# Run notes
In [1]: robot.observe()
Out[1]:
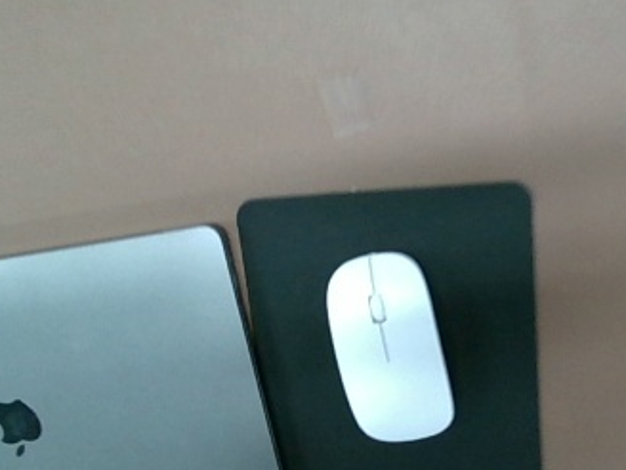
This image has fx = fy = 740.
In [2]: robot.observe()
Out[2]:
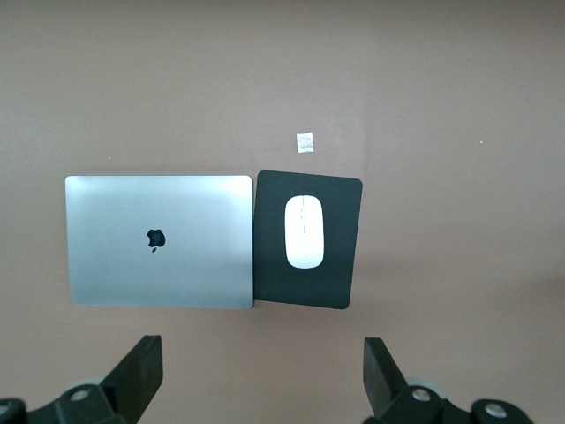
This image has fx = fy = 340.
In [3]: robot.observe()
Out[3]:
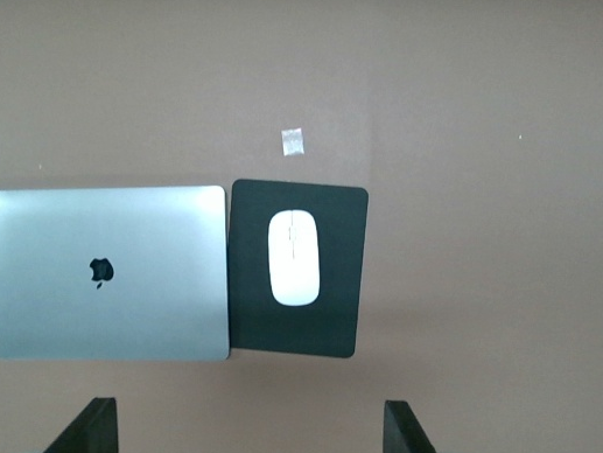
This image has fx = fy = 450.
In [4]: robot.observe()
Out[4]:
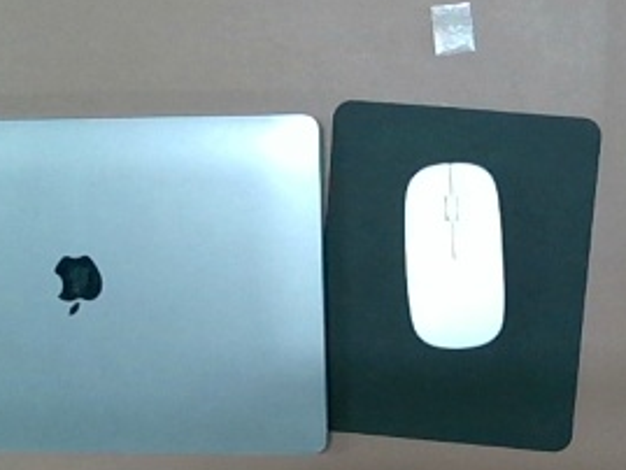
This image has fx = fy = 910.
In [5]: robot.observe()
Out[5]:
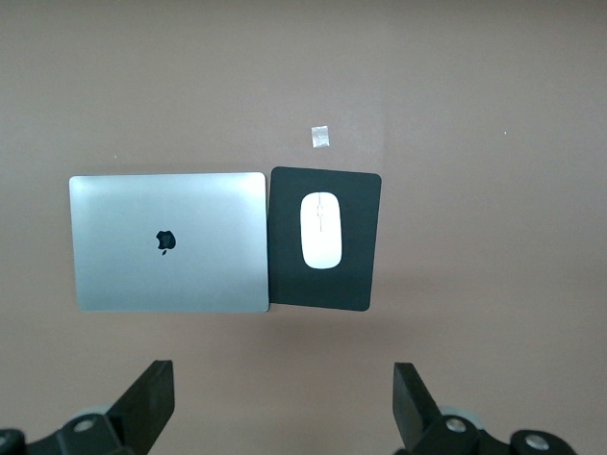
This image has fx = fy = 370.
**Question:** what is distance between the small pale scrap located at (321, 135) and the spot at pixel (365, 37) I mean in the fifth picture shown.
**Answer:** 5.8 inches.

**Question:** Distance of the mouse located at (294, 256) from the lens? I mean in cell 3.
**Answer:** 21.3 inches.

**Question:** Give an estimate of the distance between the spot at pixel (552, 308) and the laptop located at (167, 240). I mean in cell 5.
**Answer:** 22.9 inches.

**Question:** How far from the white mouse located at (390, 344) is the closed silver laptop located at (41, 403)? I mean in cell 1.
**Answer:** 8.4 inches.

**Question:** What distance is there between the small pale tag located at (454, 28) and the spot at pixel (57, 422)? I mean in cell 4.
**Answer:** 13.8 inches.

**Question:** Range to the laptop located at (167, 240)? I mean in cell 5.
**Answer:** 22.1 inches.

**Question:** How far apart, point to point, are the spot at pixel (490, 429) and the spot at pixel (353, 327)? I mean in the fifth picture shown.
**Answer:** 10.5 inches.

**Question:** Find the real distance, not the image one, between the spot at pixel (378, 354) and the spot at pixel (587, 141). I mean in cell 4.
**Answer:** 7.2 inches.

